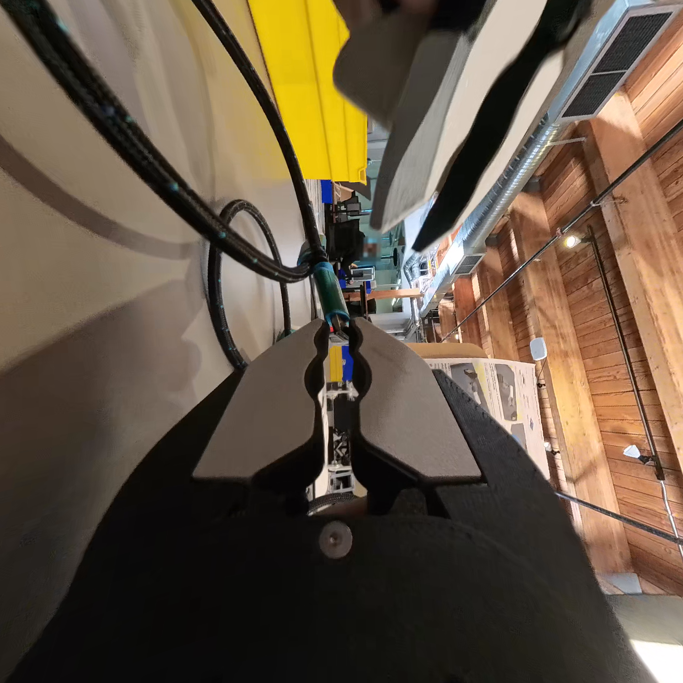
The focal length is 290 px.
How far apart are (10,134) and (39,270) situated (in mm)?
32

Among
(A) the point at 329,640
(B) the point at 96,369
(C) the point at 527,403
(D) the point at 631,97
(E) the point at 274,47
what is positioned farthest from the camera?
(D) the point at 631,97

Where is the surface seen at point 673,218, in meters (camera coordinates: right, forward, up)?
(2.586, 2.229, 0.956)

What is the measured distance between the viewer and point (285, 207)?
34.9cm

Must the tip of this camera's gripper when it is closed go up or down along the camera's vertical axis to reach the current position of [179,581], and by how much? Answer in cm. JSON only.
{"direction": "down", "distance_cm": 4.6}

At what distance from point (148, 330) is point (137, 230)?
0.124 ft

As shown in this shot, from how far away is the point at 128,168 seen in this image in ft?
0.34

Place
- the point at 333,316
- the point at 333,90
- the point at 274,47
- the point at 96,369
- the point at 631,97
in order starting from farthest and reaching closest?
1. the point at 631,97
2. the point at 333,90
3. the point at 274,47
4. the point at 333,316
5. the point at 96,369

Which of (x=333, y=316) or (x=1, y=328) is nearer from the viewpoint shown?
(x=1, y=328)

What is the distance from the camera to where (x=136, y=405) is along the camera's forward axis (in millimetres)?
103

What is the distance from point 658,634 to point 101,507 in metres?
0.79

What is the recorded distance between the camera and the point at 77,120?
0.09 m

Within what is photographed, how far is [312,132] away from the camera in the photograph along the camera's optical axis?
35.4 centimetres

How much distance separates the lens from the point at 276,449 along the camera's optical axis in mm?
70

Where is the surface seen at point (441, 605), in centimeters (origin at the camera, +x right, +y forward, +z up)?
(1.5, 4.3, -3.9)

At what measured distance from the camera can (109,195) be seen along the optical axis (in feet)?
0.32

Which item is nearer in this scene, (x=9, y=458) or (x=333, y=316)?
(x=9, y=458)

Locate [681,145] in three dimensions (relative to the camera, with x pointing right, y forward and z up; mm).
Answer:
(2542, 2145, 1469)

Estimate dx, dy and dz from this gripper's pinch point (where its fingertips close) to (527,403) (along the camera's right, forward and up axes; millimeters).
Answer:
(451, 548, -159)

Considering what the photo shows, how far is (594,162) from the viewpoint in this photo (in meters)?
2.52

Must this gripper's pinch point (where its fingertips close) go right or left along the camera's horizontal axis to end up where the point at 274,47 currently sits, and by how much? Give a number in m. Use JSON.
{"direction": "left", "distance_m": 0.063}

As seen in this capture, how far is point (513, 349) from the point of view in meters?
4.53

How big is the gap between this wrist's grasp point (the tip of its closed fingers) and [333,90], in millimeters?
305

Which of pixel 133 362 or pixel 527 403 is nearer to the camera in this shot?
pixel 133 362

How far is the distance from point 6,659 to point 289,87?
1.370 feet

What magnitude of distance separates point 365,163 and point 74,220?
393 mm

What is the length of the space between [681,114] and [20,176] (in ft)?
12.29
